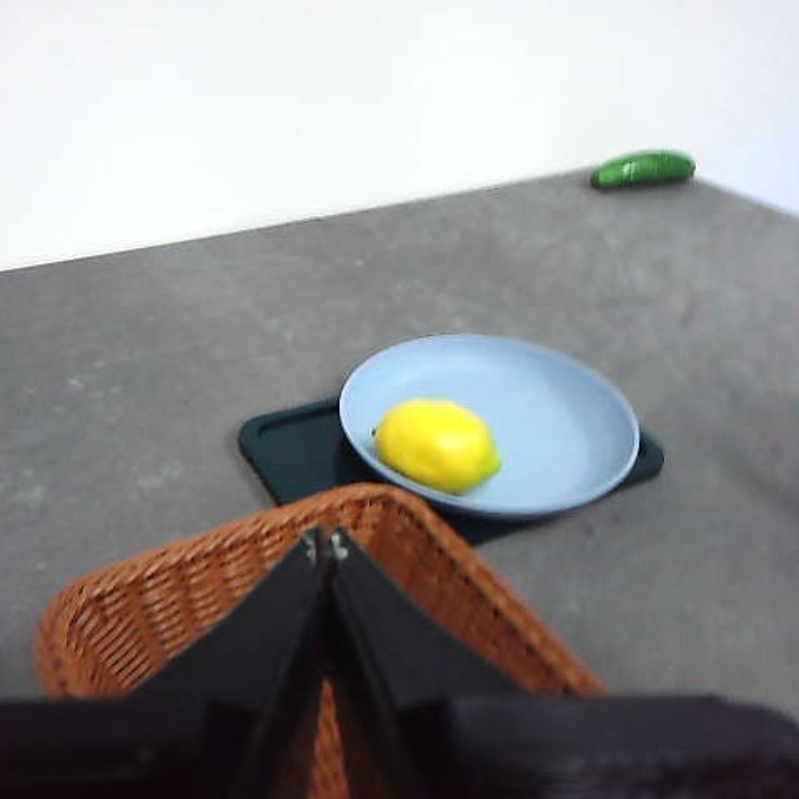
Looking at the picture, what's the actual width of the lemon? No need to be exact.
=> roughly 6 cm
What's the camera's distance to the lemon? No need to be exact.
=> roughly 46 cm
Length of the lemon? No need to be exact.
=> roughly 8 cm
